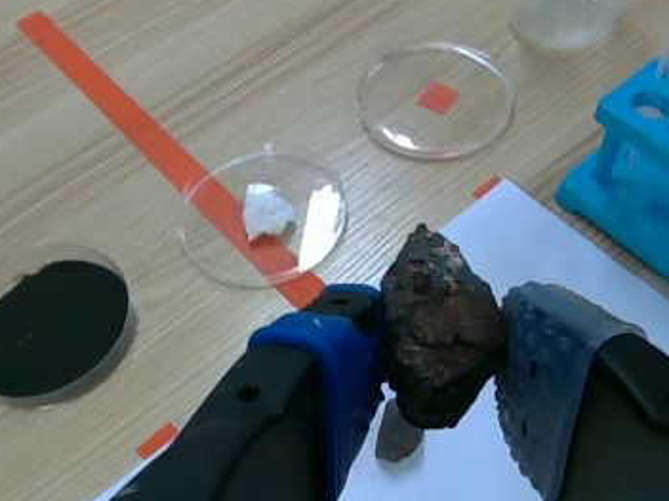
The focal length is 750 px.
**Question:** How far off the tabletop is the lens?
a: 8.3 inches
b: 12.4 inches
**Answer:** b: 12.4 inches

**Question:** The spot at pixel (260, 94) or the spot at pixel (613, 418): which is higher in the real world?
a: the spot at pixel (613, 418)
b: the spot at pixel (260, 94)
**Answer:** a: the spot at pixel (613, 418)

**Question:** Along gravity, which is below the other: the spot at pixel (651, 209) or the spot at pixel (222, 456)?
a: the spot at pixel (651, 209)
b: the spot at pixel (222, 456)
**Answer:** a: the spot at pixel (651, 209)

